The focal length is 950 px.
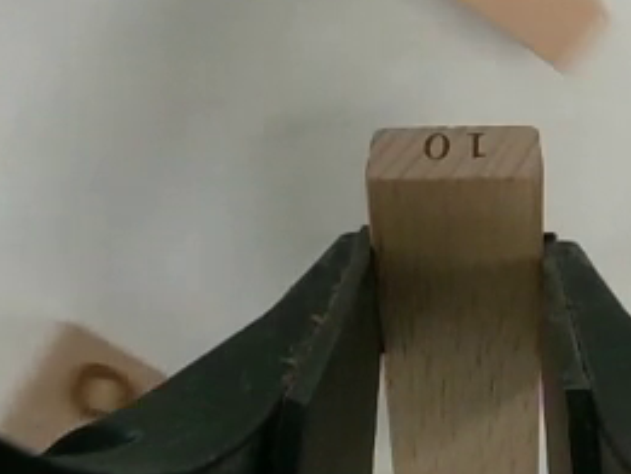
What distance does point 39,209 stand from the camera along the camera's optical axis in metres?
0.231

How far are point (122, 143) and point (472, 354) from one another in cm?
11.0

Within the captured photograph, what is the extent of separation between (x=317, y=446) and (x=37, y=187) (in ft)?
0.484

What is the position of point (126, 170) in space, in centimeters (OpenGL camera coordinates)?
(-4.1, 1.5, -22.3)

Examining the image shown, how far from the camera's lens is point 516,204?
0.415ft

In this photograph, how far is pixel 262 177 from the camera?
0.220 meters

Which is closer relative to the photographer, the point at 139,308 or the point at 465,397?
the point at 465,397

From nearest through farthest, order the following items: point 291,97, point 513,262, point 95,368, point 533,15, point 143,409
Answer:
1. point 143,409
2. point 513,262
3. point 533,15
4. point 291,97
5. point 95,368

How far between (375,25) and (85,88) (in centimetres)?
6.4

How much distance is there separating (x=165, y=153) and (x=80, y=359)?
2.07 inches

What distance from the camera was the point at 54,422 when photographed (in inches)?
8.97

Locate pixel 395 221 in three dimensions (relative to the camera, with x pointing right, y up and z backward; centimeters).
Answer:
(1.1, 0.2, -13.0)

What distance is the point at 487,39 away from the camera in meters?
0.199

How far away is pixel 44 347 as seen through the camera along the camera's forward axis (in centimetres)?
24.9

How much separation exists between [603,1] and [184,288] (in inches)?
4.66

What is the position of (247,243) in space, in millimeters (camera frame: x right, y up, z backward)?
(-15, -1, -229)

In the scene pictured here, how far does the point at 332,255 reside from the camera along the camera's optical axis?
0.137m

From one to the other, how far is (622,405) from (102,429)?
0.140 ft

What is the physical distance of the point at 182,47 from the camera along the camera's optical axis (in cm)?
20.8

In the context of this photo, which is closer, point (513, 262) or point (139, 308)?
point (513, 262)

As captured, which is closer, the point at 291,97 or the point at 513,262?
the point at 513,262

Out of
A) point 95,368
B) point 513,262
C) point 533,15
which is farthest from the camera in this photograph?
point 95,368

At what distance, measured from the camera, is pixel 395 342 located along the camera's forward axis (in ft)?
0.463
